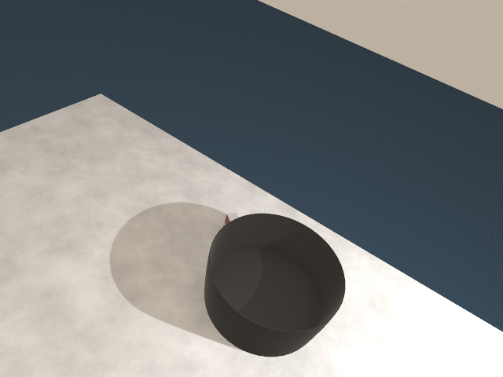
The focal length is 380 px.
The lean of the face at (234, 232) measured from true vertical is 4°.
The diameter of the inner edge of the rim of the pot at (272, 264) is 22.2 centimetres.
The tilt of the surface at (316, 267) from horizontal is 84°.
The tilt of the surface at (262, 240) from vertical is 6°.
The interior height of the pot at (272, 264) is 9.4 centimetres.
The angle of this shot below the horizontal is 41°.
